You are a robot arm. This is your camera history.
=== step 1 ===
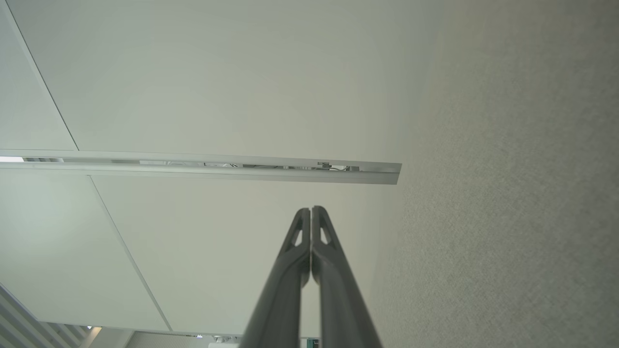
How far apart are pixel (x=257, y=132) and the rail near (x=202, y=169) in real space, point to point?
They're about 0.217 m apart.
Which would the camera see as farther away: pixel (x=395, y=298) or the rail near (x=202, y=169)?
The rail near (x=202, y=169).
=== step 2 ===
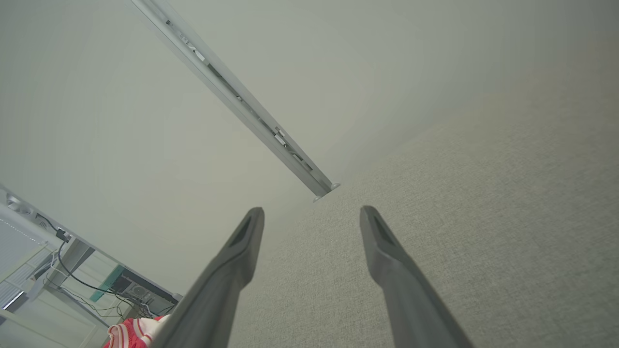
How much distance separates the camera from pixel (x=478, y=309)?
About 0.171 m from the camera.
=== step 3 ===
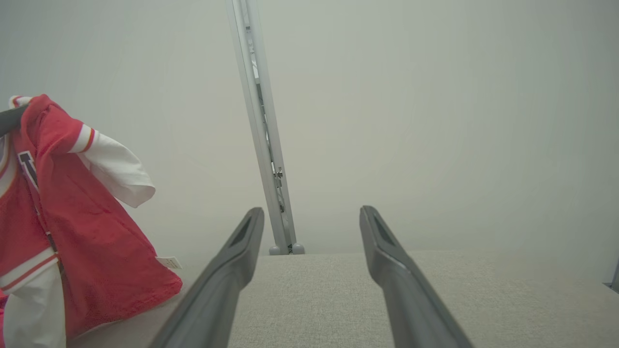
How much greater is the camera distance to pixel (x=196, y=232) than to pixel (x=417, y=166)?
Pixel (x=196, y=232) is farther by 0.186 m.
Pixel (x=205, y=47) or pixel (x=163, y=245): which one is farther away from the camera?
That's pixel (x=163, y=245).
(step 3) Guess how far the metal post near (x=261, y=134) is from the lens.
It's roughly 0.700 m from the lens.
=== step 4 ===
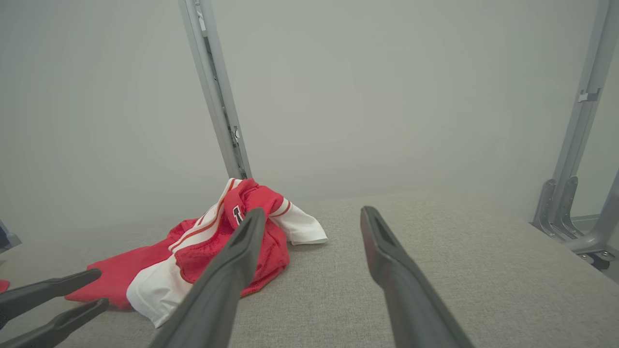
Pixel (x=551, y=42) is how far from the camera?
Approximately 0.580 m.
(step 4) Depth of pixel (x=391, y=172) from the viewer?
Its depth is about 0.752 m.
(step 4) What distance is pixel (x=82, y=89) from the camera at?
Approximately 0.669 m.
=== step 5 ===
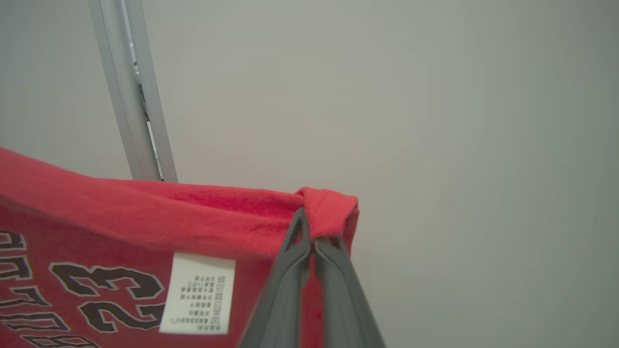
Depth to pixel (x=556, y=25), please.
0.253 m.
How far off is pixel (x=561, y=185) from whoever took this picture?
Estimated at 0.299 m.
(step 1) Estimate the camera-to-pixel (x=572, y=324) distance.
Somewhere near 0.117 m.
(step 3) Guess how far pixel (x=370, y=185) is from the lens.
Depth: 0.692 m.
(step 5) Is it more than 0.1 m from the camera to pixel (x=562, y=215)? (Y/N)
Y
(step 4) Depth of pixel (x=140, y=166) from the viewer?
0.764 m, roughly.
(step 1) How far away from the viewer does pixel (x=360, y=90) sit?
I'd estimate 0.617 m.
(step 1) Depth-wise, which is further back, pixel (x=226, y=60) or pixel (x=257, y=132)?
Pixel (x=257, y=132), it's more distant.
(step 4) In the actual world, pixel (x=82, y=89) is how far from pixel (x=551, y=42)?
1.296 m or so.
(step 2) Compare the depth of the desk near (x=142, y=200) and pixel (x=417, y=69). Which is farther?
The more distant is the desk near (x=142, y=200).
